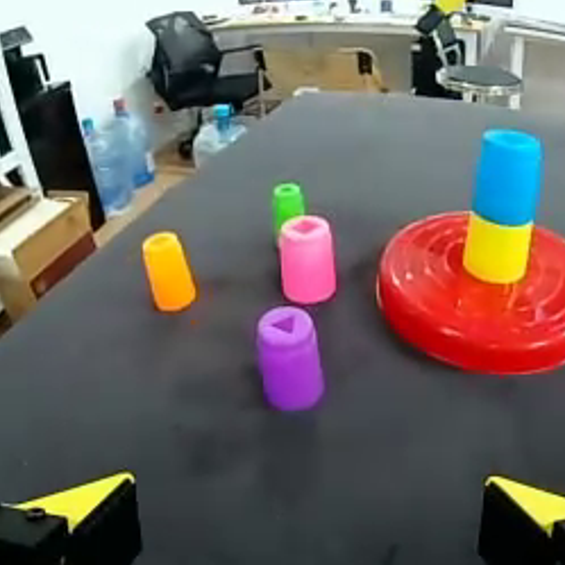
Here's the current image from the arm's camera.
<question>Would the purple cylinder near [289, 364] take up more of the picture if it were relocated to the green cylinder near [284, 194]'s position?</question>
<answer>no</answer>
<question>To crop the purple cylinder near [289, 364] out of the photo while keeping the green cylinder near [284, 194], which edge should you trim from: bottom or top?</question>
<answer>bottom</answer>
<question>If this were one lens of a stereo pair, which would show the smaller disparity between left and right images: the green cylinder near [284, 194] or the purple cylinder near [289, 364]?</question>
<answer>the green cylinder</answer>
